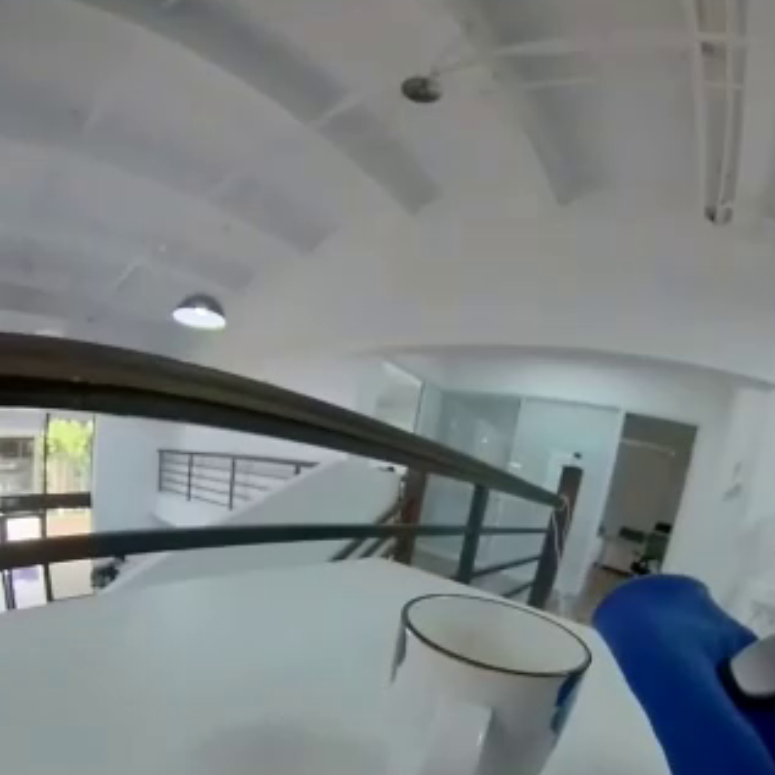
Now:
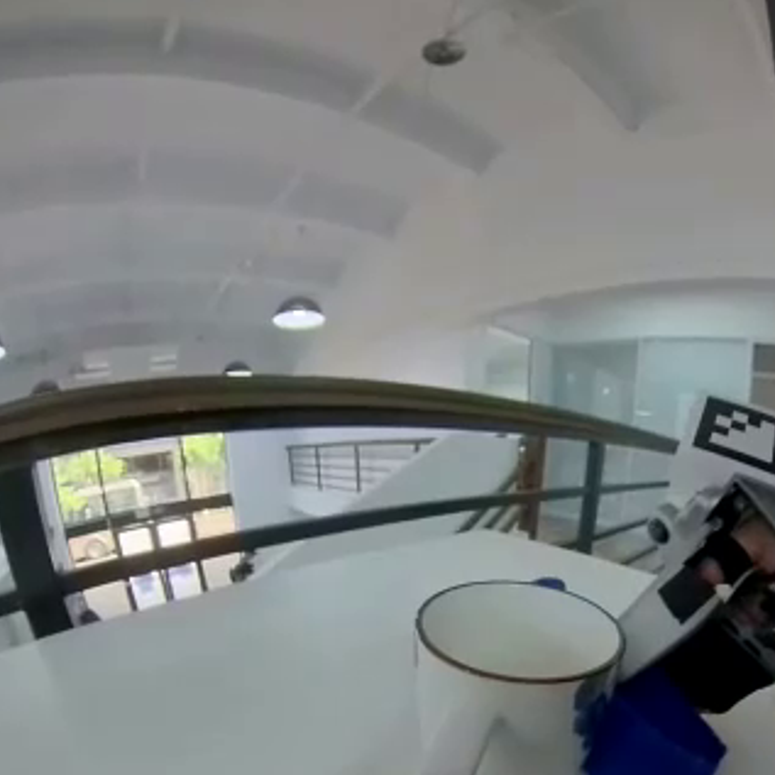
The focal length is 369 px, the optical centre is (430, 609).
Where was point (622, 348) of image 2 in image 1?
[504, 403]
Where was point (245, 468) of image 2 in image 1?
[110, 467]
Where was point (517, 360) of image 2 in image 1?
[406, 399]
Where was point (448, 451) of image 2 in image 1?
[332, 476]
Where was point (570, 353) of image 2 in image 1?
[456, 400]
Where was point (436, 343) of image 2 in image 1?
[333, 369]
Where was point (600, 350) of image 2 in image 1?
[484, 402]
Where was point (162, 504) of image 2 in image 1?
[15, 496]
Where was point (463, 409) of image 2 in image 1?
[364, 435]
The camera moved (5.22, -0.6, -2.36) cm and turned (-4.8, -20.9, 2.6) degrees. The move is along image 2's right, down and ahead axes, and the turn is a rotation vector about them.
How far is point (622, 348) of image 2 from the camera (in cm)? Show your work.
Same point in image 1: (504, 403)
Lens distortion: too large to triangulate
Depth by eye ≈ 384.2 cm
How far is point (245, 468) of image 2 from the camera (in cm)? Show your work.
Same point in image 1: (110, 467)
Lens distortion: too large to triangulate
Depth by eye ≈ 626.0 cm
